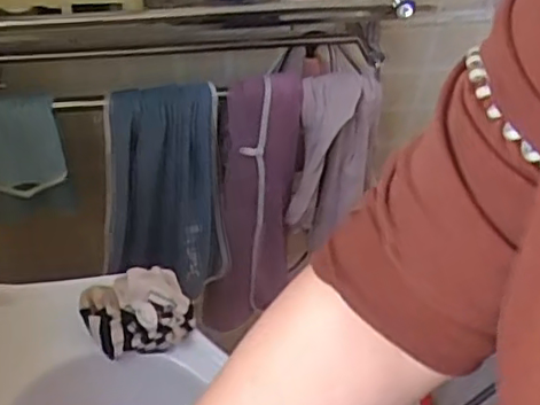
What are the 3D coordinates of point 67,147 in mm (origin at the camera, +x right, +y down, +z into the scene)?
(-256, -69, 873)

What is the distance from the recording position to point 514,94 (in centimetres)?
28.4

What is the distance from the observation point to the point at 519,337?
0.318 metres

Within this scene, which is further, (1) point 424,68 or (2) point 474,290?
(1) point 424,68

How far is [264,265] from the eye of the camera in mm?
1042

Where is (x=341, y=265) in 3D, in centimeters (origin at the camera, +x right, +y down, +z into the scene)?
(3.6, 3.2, 37.3)

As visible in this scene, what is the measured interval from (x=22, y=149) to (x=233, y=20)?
0.301 meters

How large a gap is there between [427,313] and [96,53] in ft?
1.997

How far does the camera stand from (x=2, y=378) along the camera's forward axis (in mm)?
723

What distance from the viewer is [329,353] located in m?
0.381

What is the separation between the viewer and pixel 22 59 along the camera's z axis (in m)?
0.818

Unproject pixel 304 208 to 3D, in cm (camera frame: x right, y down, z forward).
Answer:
(4.6, 0.7, 97.0)

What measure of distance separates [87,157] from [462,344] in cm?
64.7

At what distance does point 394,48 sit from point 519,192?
0.731m

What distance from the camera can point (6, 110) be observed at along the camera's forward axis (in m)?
0.799

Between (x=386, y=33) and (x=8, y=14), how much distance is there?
50.9cm

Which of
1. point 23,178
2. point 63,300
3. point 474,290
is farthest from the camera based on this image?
point 23,178

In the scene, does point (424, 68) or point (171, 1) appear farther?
point (424, 68)

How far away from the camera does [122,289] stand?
74.8cm

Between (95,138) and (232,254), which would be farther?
(232,254)

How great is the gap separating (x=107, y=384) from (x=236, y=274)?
0.380m

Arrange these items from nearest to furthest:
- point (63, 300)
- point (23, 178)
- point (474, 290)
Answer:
1. point (474, 290)
2. point (63, 300)
3. point (23, 178)

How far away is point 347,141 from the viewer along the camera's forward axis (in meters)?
0.916
